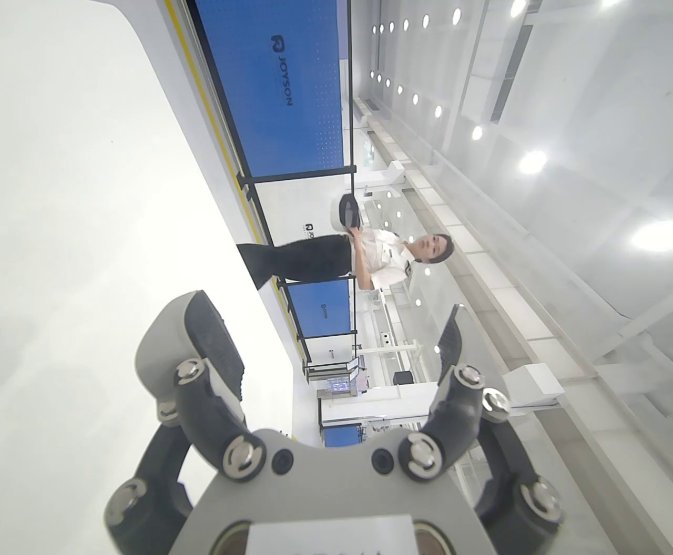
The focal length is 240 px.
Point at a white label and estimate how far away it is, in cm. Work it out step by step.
Position in the image: (372, 534)
Opposite edges: (248, 535), (414, 535)
Apparent size = 414 - 248 = 166 px
Real size ≈ 3.2 cm
Depth = focal length · real size / apparent size = 240 · 3.2 / 166 = 4.6 cm
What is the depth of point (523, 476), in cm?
6.3
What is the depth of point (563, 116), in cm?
250.6
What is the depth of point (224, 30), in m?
1.522
